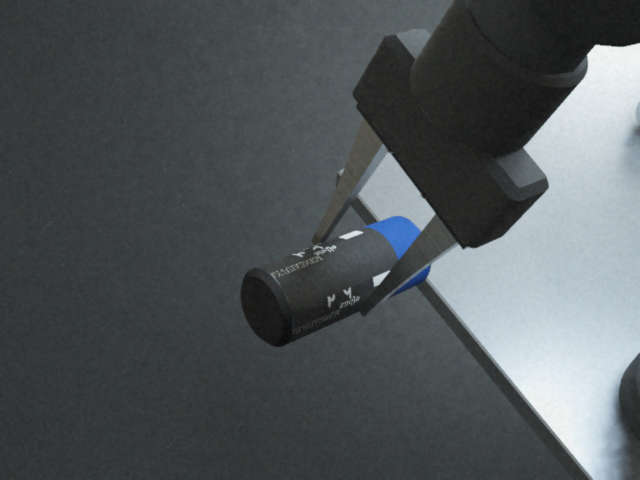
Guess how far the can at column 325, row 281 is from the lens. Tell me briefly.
Approximately 53 cm.

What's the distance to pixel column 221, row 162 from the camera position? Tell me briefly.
Around 173 cm.

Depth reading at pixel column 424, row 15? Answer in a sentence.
The depth is 198 cm.

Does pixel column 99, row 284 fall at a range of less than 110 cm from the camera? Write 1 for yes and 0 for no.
0

